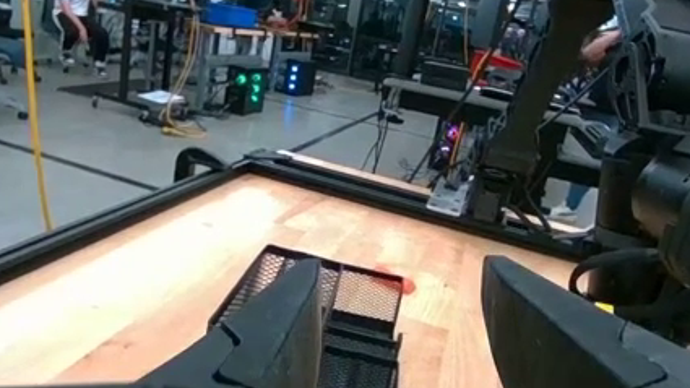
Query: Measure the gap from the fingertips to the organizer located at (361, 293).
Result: Approx. 36.0 cm.
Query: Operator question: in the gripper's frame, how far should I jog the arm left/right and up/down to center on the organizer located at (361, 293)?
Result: 0.4 cm to the left / 19.3 cm down.
